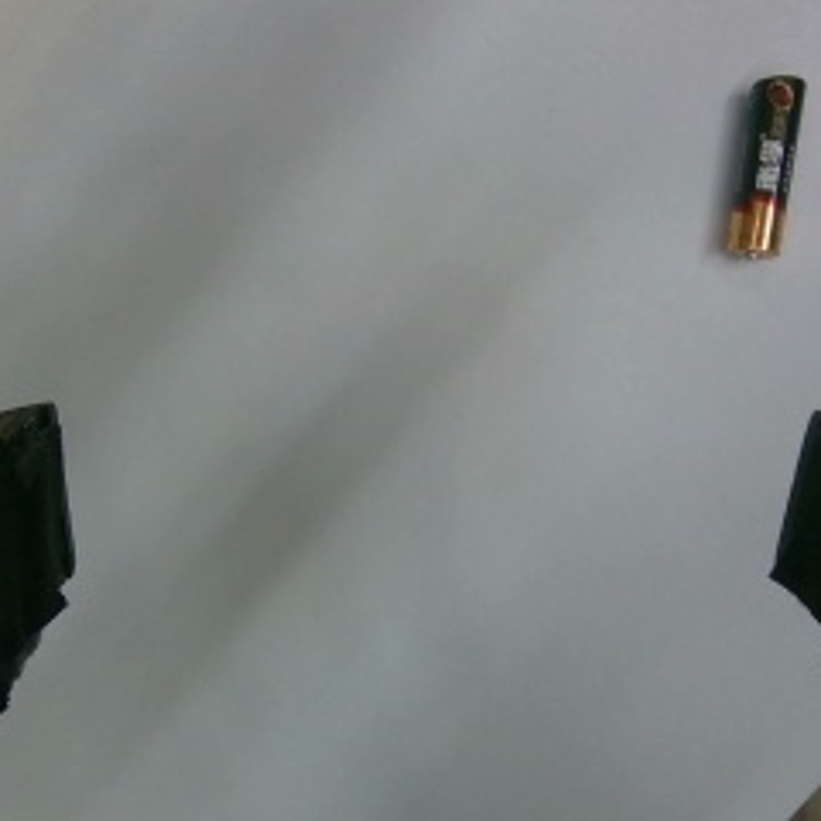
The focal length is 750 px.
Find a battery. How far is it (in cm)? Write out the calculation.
Location: (774, 94)
Edge pixels: (752, 258), (780, 76)
Size in the image = sqrt((780 - 752)^2 + (258 - 76)^2) = 184 px
Actual size: about 5.1 cm
Depth = focal length * actual size / size in the image = 750 * 5.1 / 184 = 20.8 cm
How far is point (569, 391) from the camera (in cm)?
22.5
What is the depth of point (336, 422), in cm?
22.9
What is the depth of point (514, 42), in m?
0.218
